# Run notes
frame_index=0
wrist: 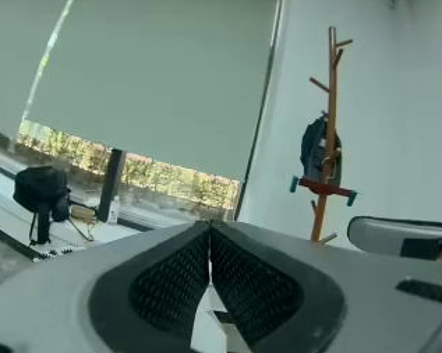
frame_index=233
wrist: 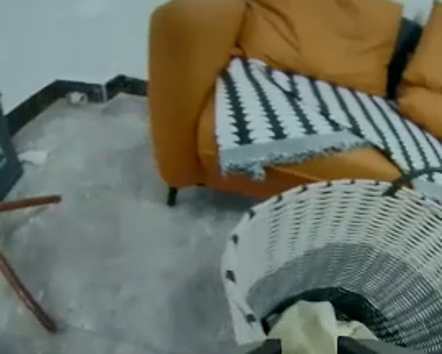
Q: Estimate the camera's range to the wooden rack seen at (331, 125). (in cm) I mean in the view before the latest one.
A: roughly 76 centimeters
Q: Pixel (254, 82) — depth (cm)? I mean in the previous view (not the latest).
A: roughly 134 centimeters
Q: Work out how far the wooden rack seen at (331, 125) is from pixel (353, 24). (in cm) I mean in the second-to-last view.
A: roughly 110 centimeters
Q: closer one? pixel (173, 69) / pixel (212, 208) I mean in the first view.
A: pixel (173, 69)
